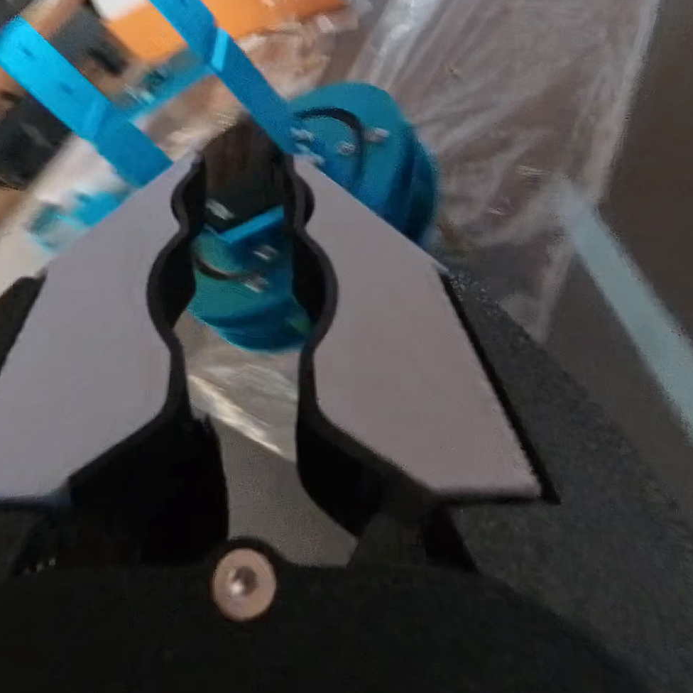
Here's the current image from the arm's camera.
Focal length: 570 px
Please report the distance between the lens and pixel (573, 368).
221 millimetres
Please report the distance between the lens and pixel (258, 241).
202 millimetres
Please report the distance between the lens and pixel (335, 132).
229 millimetres
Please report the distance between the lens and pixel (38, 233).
473 millimetres
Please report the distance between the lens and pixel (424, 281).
96 millimetres
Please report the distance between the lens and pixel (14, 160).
1788 millimetres
